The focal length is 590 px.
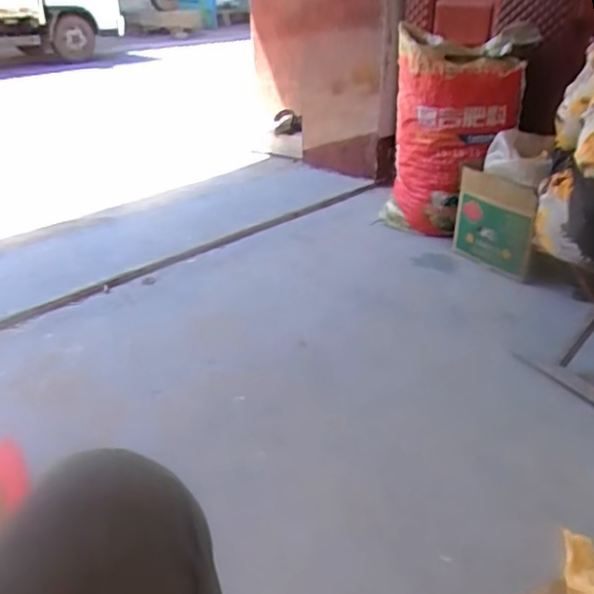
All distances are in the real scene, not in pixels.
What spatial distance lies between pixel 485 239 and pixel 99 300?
3.625 feet

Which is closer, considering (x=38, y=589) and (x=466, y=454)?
(x=38, y=589)

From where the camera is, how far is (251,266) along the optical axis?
5.917ft

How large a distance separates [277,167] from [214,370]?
61.43 inches

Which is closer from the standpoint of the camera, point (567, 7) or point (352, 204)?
point (567, 7)

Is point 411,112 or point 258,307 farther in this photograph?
point 411,112

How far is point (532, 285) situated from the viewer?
1.619m

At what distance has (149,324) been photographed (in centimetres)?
149.3

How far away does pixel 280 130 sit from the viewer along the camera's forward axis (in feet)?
9.071

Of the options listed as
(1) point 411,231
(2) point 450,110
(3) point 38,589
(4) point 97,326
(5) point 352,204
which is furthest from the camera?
(5) point 352,204

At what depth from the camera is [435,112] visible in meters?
1.709

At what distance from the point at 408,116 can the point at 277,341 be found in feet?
2.823

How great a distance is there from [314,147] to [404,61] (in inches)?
41.35

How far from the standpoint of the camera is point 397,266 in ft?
5.740

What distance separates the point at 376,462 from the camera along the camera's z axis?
1.012 m

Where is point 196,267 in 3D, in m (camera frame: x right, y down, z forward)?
(-0.308, -0.091, 1.809)

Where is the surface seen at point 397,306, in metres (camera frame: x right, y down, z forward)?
(0.257, 0.024, 1.507)

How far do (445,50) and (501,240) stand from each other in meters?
0.591

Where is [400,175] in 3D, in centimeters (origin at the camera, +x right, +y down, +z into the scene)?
(33.6, -39.2, 191.4)

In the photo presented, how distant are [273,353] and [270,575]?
1.749 ft

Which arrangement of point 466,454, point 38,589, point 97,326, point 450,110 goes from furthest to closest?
point 450,110 → point 97,326 → point 466,454 → point 38,589

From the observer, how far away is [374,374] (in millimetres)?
1205

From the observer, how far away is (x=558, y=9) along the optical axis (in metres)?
1.755
